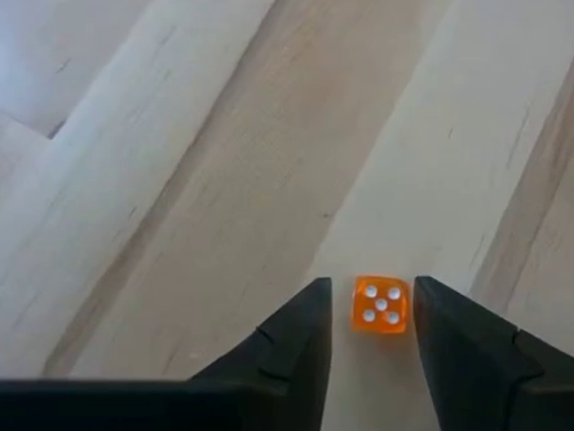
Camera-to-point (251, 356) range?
Approx. 2.6 inches.

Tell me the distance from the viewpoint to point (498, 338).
Approx. 2.6 inches.

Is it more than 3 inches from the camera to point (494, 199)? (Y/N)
Y.

